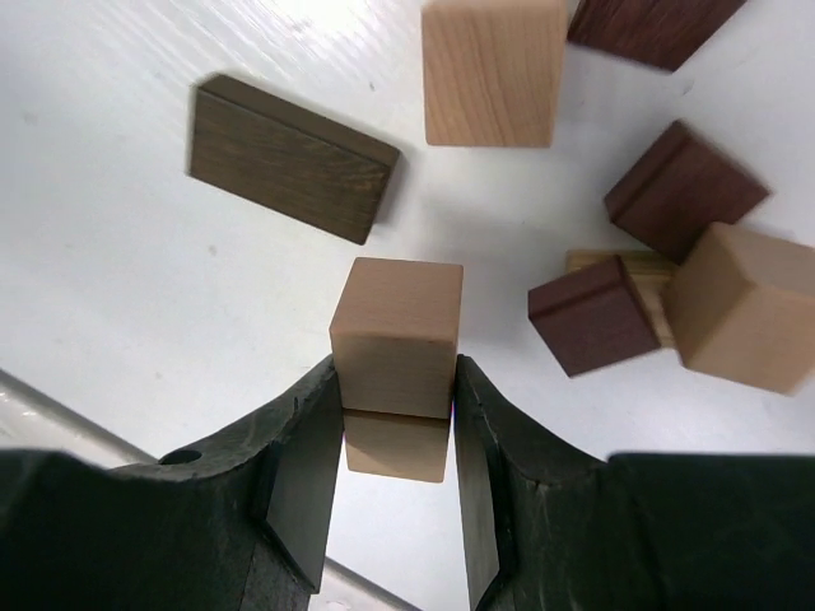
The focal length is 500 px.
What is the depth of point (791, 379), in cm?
12.7
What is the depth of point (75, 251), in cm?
20.2
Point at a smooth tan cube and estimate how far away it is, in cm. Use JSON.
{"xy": [394, 318], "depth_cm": 11.9}
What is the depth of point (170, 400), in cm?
25.7
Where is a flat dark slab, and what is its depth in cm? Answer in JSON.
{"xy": [293, 159], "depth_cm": 14.5}
